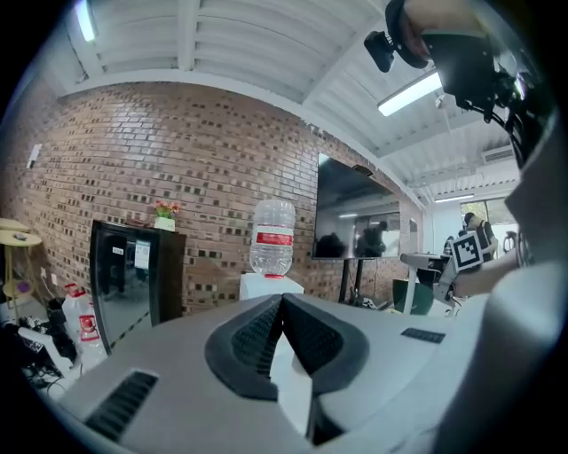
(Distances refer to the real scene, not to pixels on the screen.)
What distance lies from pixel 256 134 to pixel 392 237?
1.797 metres

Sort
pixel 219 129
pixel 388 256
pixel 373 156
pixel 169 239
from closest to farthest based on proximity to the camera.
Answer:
pixel 169 239
pixel 219 129
pixel 388 256
pixel 373 156

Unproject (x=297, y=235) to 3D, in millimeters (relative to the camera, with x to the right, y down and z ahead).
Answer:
(111, 91, 1237)

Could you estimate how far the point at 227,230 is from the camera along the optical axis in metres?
0.967

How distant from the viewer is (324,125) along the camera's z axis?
1.539m

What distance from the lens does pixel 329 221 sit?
0.875 meters

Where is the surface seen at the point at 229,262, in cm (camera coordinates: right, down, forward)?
(-43.1, 27.9, 95.8)

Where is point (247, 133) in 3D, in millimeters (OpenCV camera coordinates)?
(-358, -856, 1069)

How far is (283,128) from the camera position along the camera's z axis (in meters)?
1.245

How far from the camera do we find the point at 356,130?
74.18 inches

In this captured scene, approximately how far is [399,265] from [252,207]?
329.0cm

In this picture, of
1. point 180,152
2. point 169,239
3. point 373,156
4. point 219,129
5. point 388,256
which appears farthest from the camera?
point 373,156

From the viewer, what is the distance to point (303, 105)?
141.5 cm

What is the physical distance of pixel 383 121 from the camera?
1532 millimetres

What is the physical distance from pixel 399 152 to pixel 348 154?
1451 millimetres

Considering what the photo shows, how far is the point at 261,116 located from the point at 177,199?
112.8 centimetres

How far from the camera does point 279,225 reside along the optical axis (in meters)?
0.747

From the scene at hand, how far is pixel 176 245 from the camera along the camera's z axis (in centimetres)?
63.9

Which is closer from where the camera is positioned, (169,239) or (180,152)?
(169,239)

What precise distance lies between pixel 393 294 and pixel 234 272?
252.4cm

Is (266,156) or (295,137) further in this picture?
(295,137)

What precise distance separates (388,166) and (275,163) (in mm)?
2836

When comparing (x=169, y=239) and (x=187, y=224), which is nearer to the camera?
(x=169, y=239)
